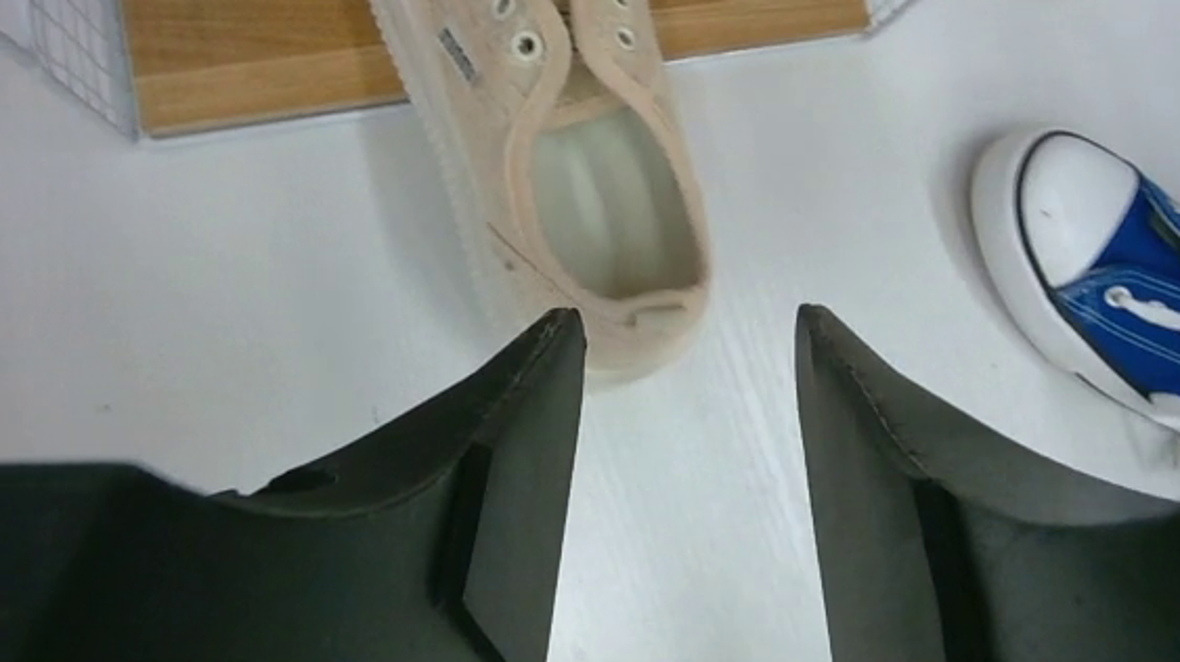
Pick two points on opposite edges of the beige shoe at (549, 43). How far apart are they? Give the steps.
Real span: about 8.7 cm
Endpoints: (399, 65), (652, 28)
Span in the image = sqrt((652 - 399)^2 + (65 - 28)^2) = 256 px
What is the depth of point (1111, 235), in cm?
34.1
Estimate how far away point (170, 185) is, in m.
0.29
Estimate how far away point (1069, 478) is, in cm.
7.4
